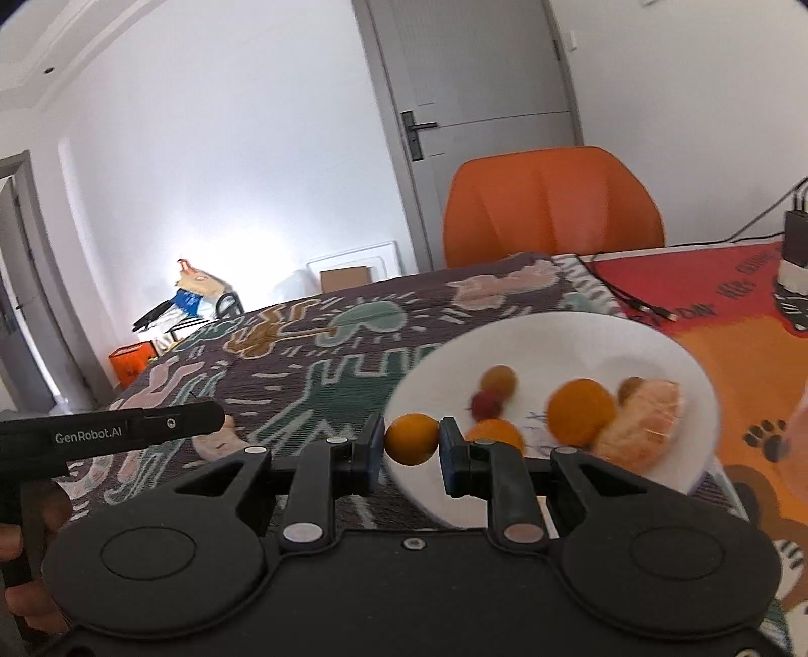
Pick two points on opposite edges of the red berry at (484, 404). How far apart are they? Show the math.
Physical size ≈ 2.1 cm
Opposite edges: (470, 408), (501, 401)
Apparent size = √((501 - 470)² + (408 - 401)²) = 32 px
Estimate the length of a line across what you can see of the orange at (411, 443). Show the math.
Physical size ≈ 1.7 cm
Opposite edges: (411, 414), (411, 465)
Apparent size = 465 - 414 = 51 px
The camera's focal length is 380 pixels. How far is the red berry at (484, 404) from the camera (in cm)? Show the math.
Depth = focal length · physical size / apparent size = 380 · 2.1 / 32 = 24.9 cm
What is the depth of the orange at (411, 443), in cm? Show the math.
Depth = focal length · physical size / apparent size = 380 · 1.7 / 51 = 12.7 cm
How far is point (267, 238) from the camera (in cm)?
179.3
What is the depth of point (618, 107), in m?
1.029
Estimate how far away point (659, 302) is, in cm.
35.6
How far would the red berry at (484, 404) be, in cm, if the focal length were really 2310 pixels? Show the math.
Depth = focal length · physical size / apparent size = 2310 · 2.1 / 32 = 151.6 cm
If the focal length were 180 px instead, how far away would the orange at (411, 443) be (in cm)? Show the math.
Depth = focal length · physical size / apparent size = 180 · 1.7 / 51 = 6.0 cm
